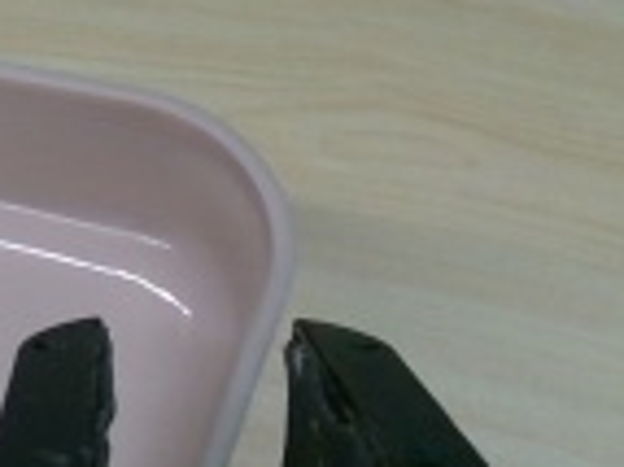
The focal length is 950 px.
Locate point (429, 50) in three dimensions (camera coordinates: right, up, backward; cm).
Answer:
(2.8, 4.6, -25.7)

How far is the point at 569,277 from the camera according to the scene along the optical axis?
0.747ft

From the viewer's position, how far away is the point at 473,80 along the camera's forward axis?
0.253 m

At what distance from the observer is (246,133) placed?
24.3 centimetres

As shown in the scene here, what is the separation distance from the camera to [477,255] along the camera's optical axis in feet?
0.753

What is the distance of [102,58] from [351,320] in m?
0.098

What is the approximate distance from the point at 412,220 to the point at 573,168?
0.040 meters

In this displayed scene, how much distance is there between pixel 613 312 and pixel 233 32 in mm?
116

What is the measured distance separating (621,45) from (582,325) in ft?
0.253

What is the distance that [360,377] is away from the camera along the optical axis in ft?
0.305

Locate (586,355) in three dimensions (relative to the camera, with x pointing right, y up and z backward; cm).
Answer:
(5.8, -2.7, -21.9)

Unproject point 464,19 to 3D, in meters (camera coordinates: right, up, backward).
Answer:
(0.037, 0.054, -0.262)

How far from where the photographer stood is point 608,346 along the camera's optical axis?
0.722 ft

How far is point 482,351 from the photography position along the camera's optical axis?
0.715ft

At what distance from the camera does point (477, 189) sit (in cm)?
23.8

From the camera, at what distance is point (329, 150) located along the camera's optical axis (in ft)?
0.792
